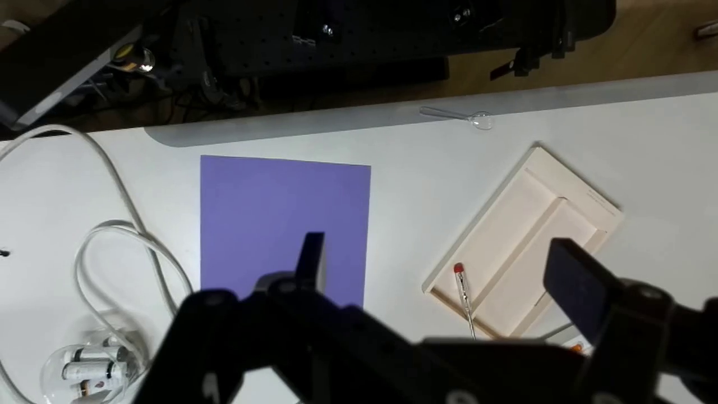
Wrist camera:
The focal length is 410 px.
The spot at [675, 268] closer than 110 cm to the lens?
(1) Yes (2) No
(1)
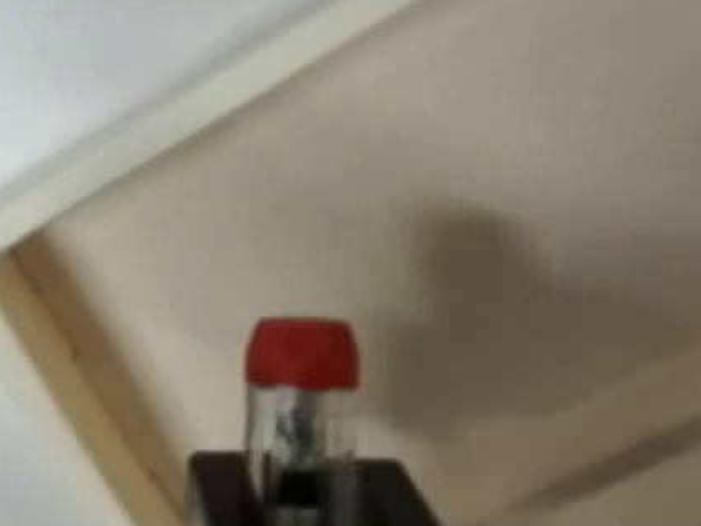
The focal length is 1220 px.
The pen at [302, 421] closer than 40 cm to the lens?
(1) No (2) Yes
(2)
